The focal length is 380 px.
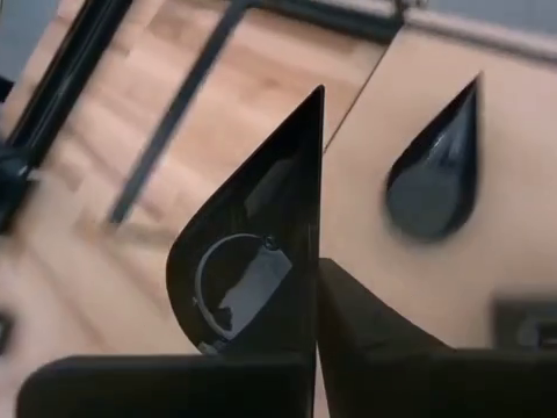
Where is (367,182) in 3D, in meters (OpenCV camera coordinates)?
(0.061, -0.018, 0.258)

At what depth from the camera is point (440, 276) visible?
223 millimetres

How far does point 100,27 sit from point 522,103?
0.521 m

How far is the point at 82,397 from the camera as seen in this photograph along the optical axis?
1.40 inches

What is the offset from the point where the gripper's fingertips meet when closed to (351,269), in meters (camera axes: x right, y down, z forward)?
(0.037, 0.021, 0.141)

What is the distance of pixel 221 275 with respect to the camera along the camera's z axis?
0.121m

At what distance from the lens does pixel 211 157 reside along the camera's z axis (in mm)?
388

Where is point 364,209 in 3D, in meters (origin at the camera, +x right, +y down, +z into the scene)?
(0.058, 0.000, 0.254)

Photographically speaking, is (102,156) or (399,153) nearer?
(399,153)

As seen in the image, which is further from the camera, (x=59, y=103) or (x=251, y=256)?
(x=59, y=103)

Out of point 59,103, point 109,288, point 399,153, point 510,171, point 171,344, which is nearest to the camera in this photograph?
point 510,171

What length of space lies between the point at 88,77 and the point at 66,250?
0.244 metres

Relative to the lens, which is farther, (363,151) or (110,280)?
(110,280)

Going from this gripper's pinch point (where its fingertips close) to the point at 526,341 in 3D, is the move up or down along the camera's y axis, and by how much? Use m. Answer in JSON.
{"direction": "down", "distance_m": 0.048}

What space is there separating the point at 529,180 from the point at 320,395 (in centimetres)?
20.3

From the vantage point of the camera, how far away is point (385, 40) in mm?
315

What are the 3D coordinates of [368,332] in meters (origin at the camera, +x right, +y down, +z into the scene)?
(0.016, 0.021, 0.065)

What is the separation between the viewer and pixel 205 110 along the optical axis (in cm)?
40.8

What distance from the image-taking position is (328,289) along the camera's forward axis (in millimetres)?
84

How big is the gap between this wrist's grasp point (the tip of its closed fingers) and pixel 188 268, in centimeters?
4.3

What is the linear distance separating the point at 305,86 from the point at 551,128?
20.4 centimetres

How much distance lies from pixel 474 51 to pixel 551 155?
3.32 inches

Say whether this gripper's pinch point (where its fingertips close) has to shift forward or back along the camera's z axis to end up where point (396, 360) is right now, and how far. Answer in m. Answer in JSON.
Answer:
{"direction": "back", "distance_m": 0.055}

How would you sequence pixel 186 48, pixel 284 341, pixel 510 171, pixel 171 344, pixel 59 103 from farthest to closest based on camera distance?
pixel 59 103 → pixel 186 48 → pixel 171 344 → pixel 510 171 → pixel 284 341

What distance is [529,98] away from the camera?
223 millimetres

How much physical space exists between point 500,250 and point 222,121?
0.282 meters

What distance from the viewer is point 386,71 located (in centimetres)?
27.1
